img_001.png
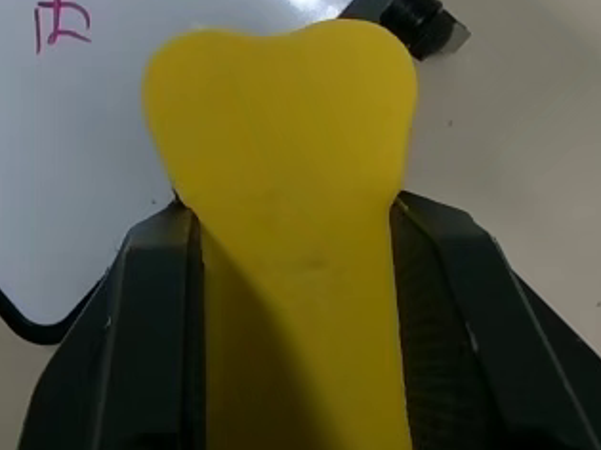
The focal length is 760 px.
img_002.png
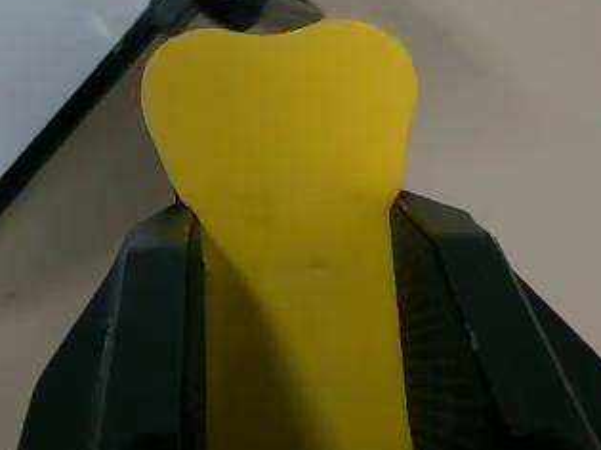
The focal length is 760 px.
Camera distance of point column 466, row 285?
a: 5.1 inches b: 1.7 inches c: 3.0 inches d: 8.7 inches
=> c
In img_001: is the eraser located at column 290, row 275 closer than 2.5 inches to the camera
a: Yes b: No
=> b
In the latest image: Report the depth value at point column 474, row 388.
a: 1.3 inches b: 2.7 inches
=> b
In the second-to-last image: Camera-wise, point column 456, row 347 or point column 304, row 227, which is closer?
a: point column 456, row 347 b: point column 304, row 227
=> a
